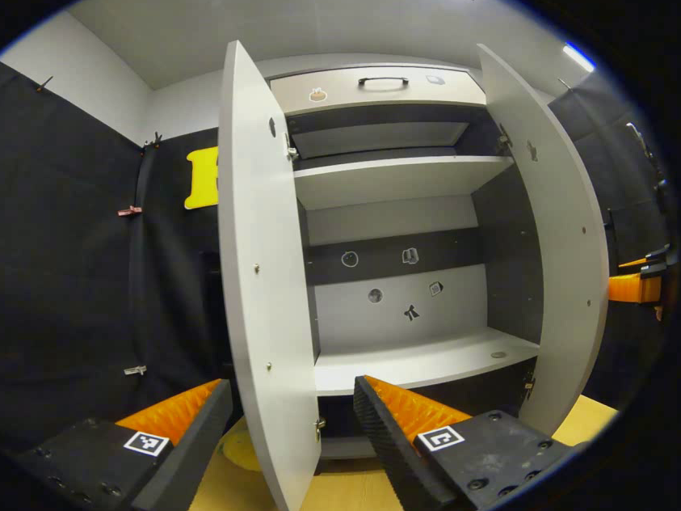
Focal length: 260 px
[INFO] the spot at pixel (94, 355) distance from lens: 18.9 in
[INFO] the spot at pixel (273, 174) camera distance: 12.1 in
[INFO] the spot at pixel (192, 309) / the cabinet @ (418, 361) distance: 30.7 in
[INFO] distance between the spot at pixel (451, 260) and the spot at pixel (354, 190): 13.9 in
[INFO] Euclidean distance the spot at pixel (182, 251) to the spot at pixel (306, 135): 25.9 in
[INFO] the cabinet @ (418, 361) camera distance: 21.2 in
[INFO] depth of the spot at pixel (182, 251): 32.9 in
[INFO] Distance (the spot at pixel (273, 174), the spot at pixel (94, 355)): 33.8 in
